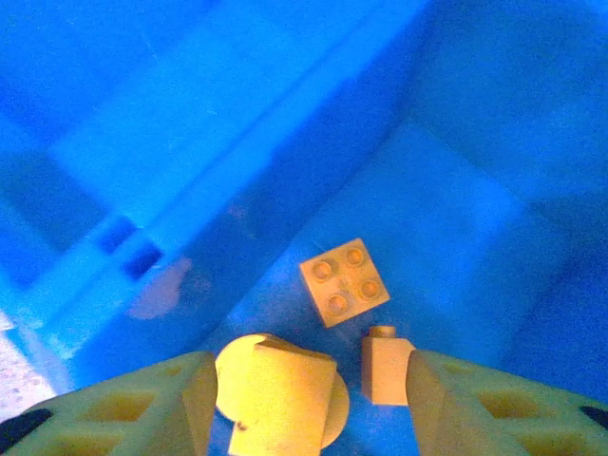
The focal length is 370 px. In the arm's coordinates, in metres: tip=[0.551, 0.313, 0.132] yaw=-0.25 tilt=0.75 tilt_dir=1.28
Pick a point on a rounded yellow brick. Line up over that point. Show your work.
Rounded yellow brick: pixel (281, 394)
Spot straight below the gripper: (306, 361)
Error right in the picture ≈ -0.008 m
Error up in the picture ≈ -0.011 m
Picture right, in the arm's axes = (cos(yaw), sin(yaw)) = (cos(-0.25), sin(-0.25)) = (0.969, -0.247)
Picture up, in the arm's axes = (-sin(yaw), cos(yaw)) = (0.247, 0.969)
Move = error right × picture right + error up × picture up = -0.008 × (0.969, -0.247) + (-0.011) × (0.247, 0.969) = (-0.010, -0.009) m
Target = tip + move = (0.551, 0.313) + (-0.010, -0.009) = (0.541, 0.304) m
Distance to move = √((-0.010)² + (-0.009)²) = 0.013 m
Lined up before the move (within 0.02 m)? 0.013 < 0.02, so yes
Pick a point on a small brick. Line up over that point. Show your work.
Small brick: pixel (385, 366)
Spot straight below the gripper: (306, 361)
Error right in the picture ≈ 0.036 m
Error up in the picture ≈ -0.003 m
Picture right, in the arm's axes = (cos(yaw), sin(yaw)) = (cos(-0.25), sin(-0.25)) = (0.969, -0.247)
Picture up, in the arm's axes = (-sin(yaw), cos(yaw)) = (0.247, 0.969)
Move = error right × picture right + error up × picture up = 0.036 × (0.969, -0.247) + (-0.003) × (0.247, 0.969) = (0.034, -0.012) m
Target = tip + move = (0.551, 0.313) + (0.034, -0.012) = (0.585, 0.301) m
Distance to move = √(0.034² + (-0.012)²) = 0.036 m
Lined up before the move (within 0.02 m)? 0.036 ≥ 0.02, so no
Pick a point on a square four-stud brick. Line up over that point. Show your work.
Square four-stud brick: pixel (344, 282)
Spot straight below the gripper: (306, 361)
Error right in the picture ≈ 0.019 m
Error up in the picture ≈ 0.033 m
Picture right, in the arm's axes = (cos(yaw), sin(yaw)) = (cos(-0.25), sin(-0.25)) = (0.969, -0.247)
Picture up, in the arm's axes = (-sin(yaw), cos(yaw)) = (0.247, 0.969)
Move = error right × picture right + error up × picture up = 0.019 × (0.969, -0.247) + 0.033 × (0.247, 0.969) = (0.027, 0.027) m
Target = tip + move = (0.551, 0.313) + (0.027, 0.027) = (0.578, 0.340) m
Distance to move = √(0.027² + 0.027²) = 0.038 m
Lined up before the move (within 0.02 m)? 0.038 ≥ 0.02, so no
